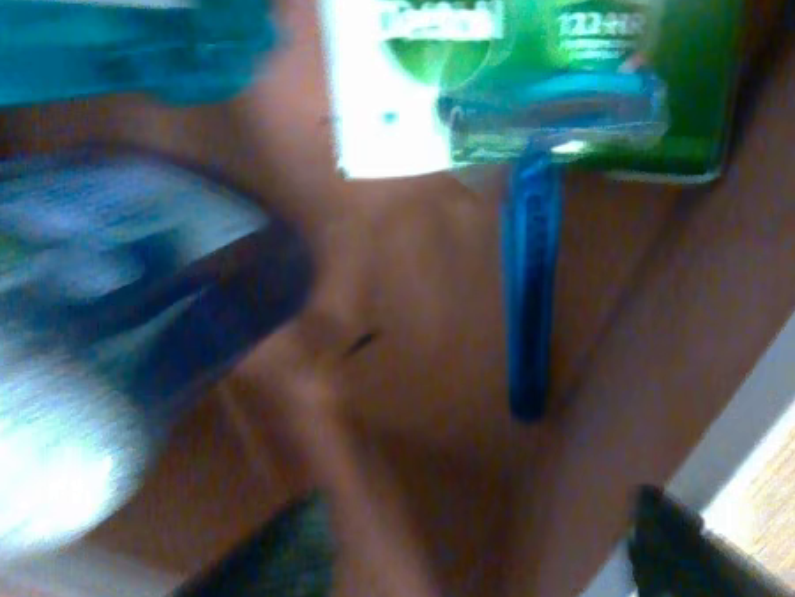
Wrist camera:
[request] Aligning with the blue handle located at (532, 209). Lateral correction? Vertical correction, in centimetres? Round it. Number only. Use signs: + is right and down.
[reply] (1, -3)
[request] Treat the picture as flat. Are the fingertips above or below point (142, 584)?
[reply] above
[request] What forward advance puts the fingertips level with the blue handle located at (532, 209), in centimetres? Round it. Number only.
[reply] 7
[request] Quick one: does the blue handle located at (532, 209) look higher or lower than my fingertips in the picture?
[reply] higher
